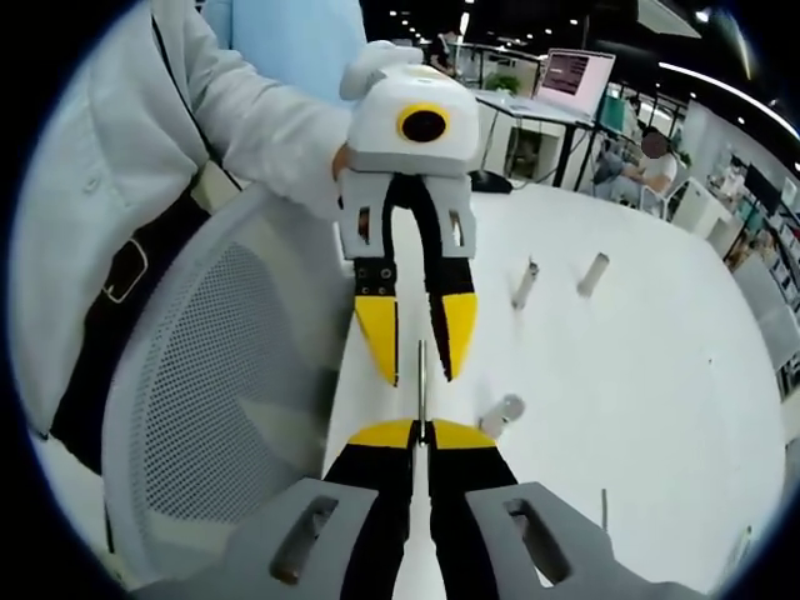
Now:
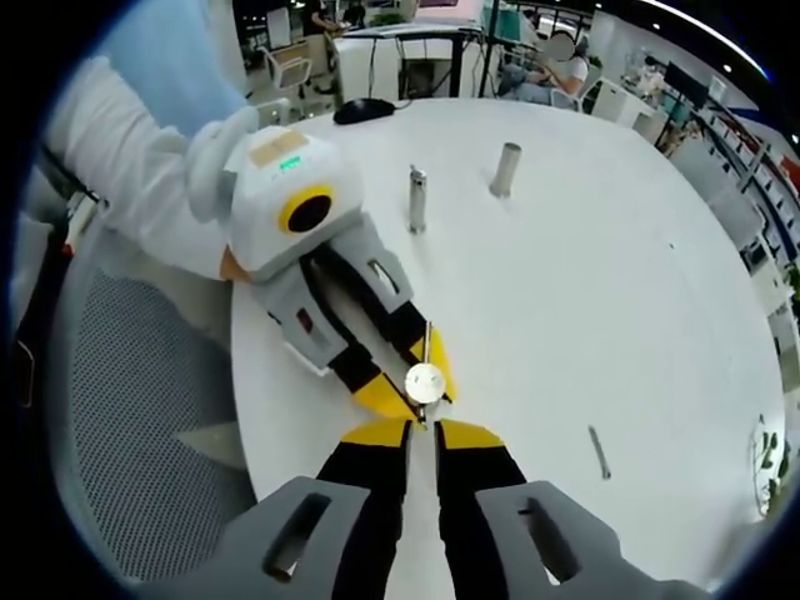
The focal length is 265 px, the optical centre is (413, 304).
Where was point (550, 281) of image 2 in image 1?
[604, 372]
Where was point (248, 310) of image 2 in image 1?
hidden
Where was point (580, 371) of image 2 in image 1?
[607, 446]
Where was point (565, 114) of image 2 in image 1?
[652, 222]
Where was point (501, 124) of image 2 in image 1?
[598, 226]
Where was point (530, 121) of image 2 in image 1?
[620, 226]
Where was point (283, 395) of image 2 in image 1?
[382, 399]
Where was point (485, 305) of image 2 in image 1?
[553, 378]
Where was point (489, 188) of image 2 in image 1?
[577, 286]
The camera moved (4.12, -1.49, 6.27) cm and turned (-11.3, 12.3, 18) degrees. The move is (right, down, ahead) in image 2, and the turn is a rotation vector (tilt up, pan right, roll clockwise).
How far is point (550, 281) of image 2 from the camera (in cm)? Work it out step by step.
Match in image 1: (604, 372)
Lens distortion: too large to triangulate
Estimated depth ≈ 22.3 cm
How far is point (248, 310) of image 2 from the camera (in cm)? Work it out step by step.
Match in image 1: hidden, so can't triangulate
Estimated depth ≈ 20.6 cm
